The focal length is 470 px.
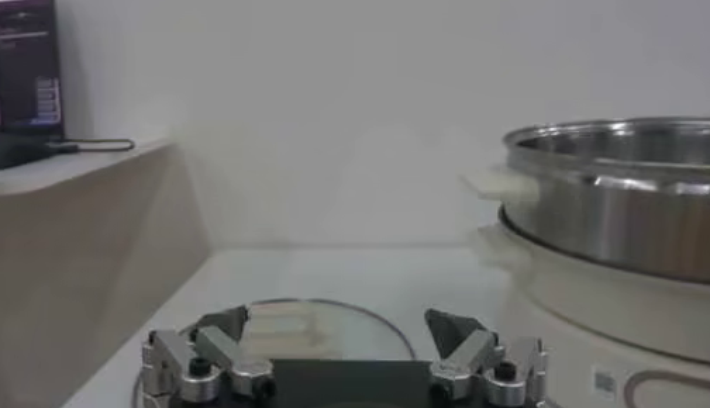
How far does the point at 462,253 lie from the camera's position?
2.434 feet

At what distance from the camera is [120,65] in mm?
775

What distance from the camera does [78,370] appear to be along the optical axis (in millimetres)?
929

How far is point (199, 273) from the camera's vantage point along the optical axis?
0.73 m

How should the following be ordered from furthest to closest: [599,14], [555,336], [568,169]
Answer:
[599,14]
[555,336]
[568,169]

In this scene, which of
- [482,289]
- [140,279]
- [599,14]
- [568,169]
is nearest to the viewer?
[568,169]

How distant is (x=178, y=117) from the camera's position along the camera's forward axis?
78.5 centimetres

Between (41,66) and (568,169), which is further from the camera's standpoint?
(41,66)

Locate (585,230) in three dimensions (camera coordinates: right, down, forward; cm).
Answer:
(16.2, 1.8, 33.8)

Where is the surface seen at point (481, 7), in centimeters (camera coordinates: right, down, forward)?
(18.7, -29.3, 70.3)

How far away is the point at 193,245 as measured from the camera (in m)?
0.83

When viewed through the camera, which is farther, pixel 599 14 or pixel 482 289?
pixel 599 14

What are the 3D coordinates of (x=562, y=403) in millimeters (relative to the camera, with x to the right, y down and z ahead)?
(171, 164, 393)

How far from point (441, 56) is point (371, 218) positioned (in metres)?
0.28

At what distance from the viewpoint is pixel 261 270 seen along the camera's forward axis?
0.73 metres

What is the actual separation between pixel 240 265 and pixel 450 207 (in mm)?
357

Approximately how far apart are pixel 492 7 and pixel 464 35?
5.5 cm

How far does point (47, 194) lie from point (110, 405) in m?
0.56

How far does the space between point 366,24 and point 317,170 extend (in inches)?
9.65

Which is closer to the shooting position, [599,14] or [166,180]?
[599,14]

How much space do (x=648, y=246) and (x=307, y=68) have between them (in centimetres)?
56.8

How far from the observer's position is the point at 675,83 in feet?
2.30

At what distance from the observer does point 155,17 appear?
0.75 meters
